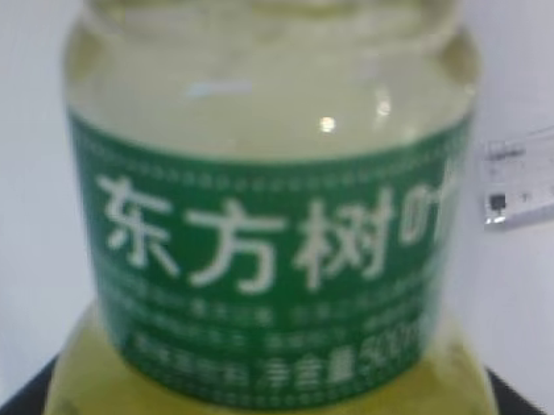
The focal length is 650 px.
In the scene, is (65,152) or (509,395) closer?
(509,395)

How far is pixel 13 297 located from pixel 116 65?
0.08 m

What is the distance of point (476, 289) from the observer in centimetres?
23.5

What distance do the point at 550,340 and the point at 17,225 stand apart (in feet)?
0.62

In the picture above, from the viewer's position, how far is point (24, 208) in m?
0.21

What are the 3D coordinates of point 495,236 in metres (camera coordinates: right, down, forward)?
(0.077, 0.010, 0.234)

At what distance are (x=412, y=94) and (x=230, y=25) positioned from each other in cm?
6.9

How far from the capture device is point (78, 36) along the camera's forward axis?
212mm

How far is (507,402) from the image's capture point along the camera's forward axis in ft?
0.30

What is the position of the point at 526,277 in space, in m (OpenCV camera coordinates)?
(0.089, 0.025, 0.236)

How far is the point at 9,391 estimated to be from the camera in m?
0.21

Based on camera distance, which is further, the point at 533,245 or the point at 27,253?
the point at 533,245

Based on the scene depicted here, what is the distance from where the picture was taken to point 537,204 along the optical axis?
0.772ft

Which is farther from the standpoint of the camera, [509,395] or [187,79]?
[187,79]

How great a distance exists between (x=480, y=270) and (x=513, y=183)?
0.108 ft

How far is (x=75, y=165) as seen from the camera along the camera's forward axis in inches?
8.31

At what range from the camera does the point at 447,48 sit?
232 millimetres

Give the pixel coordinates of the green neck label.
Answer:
(272,265)
